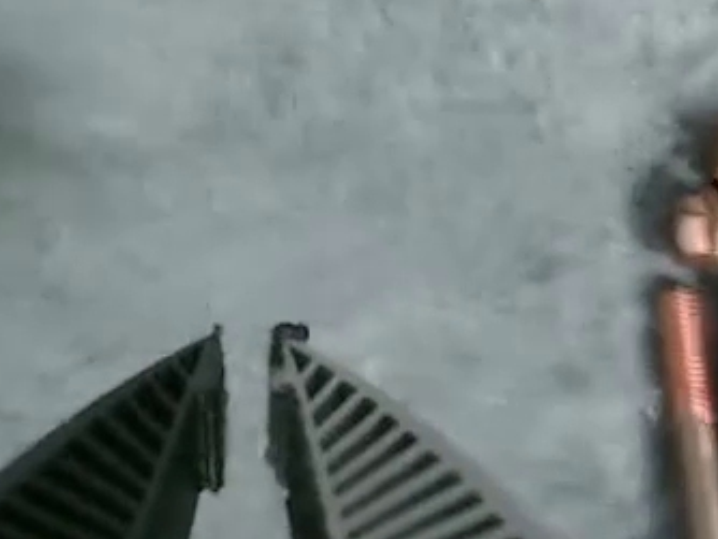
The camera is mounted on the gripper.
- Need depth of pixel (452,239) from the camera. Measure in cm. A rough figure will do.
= 23
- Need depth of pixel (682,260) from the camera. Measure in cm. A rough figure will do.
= 22
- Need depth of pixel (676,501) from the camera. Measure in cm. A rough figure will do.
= 22
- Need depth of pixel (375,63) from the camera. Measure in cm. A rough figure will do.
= 23
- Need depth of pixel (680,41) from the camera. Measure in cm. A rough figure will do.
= 23
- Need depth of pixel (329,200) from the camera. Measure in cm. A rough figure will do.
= 23
